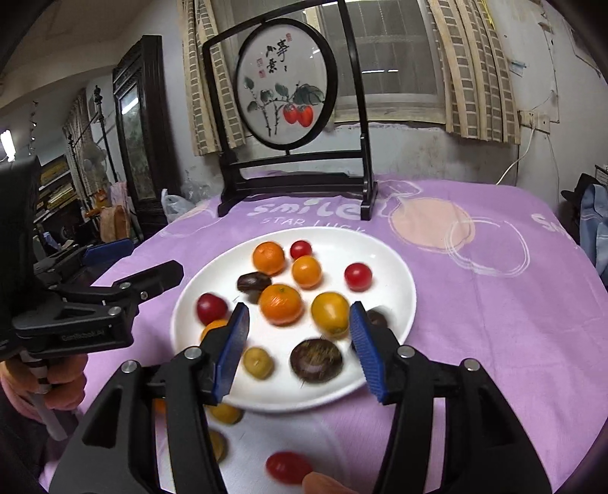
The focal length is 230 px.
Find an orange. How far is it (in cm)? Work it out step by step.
Location: (279, 302)
Edges: (271, 285), (290, 322)
Size in pixels = sqrt((290 - 271)^2 + (322 - 285)^2) = 42 px
Real size ≈ 4.1 cm
Depth = focal length * real size / size in pixels = 230 * 4.1 / 42 = 22.5 cm
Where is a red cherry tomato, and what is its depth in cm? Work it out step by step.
Location: (357, 275)
Edges: (358, 262), (358, 291)
Size in pixels = 291 - 262 = 29 px
Real size ≈ 3.0 cm
Depth = focal length * real size / size in pixels = 230 * 3.0 / 29 = 23.8 cm
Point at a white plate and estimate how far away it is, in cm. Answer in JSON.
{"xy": [336, 247], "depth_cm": 30.7}
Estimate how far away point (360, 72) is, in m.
0.321
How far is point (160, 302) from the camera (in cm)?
28.7
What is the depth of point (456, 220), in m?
0.324
